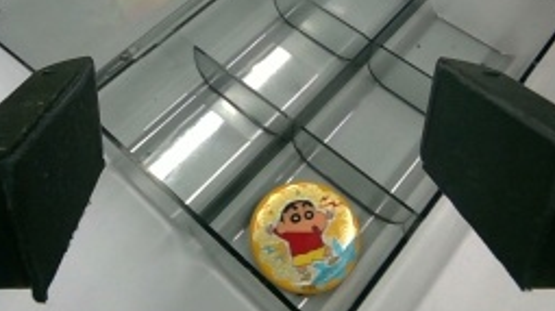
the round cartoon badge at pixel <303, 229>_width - 42 millimeters
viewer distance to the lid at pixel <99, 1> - 271 millimeters
